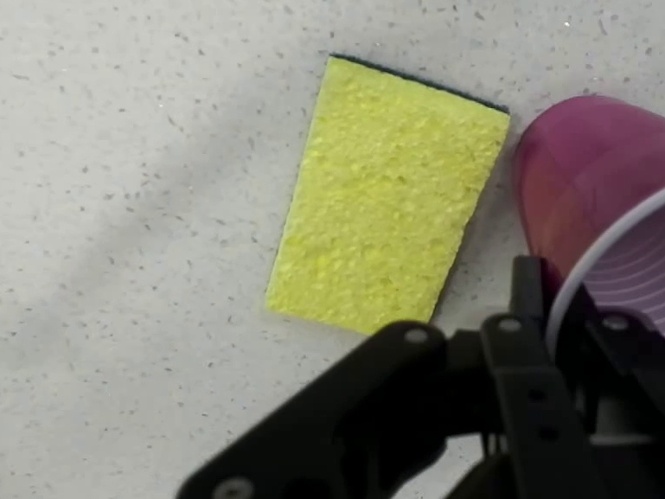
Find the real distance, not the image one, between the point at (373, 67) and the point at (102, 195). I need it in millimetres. 125 mm.
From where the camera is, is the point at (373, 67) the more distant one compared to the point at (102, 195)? No.
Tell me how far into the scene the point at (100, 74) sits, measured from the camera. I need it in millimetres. 249 mm.
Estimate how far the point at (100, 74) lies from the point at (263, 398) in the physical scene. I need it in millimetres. 164 mm.
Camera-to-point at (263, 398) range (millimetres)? 320 mm.
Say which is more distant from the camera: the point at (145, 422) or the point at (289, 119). The point at (145, 422).
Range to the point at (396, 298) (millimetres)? 261 mm.
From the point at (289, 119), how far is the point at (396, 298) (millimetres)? 84 mm.
